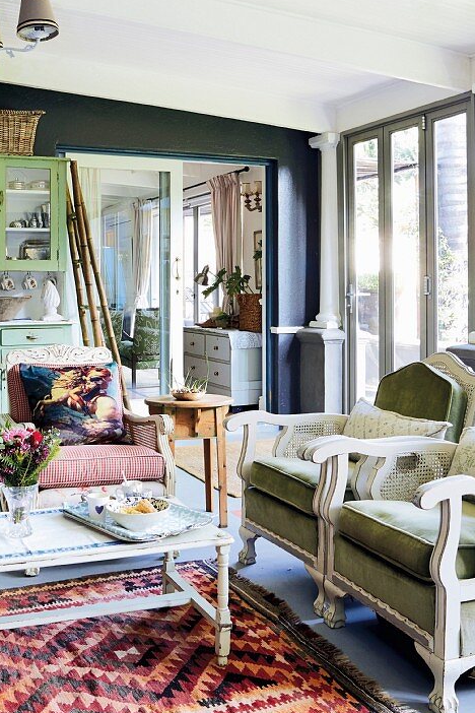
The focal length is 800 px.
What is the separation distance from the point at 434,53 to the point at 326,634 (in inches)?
155

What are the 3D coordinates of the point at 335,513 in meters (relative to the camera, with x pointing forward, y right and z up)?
(3.18, 0.38, -0.60)

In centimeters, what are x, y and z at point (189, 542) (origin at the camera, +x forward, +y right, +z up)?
(274, -17, -62)

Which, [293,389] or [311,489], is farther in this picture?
[293,389]

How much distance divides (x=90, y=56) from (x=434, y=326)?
10.6 ft

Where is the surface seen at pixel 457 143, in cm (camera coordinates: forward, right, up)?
(570, 157, 152)

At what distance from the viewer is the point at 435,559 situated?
259 centimetres

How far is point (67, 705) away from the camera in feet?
8.36

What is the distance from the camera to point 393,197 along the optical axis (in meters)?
6.33

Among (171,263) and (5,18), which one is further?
(171,263)

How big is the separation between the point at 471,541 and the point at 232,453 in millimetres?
3452

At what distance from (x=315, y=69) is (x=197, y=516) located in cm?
410

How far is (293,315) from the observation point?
7284 mm

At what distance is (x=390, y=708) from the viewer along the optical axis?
2.60 m

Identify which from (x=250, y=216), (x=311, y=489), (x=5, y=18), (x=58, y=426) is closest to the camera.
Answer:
(x=311, y=489)

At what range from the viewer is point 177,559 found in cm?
387

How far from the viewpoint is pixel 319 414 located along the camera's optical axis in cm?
394

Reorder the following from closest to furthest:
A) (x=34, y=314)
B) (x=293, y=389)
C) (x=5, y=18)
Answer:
1. (x=5, y=18)
2. (x=34, y=314)
3. (x=293, y=389)

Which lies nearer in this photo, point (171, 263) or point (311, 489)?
point (311, 489)

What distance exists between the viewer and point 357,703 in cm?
263

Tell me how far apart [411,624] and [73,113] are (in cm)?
478

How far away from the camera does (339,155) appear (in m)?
6.99

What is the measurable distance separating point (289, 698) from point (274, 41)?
3809mm
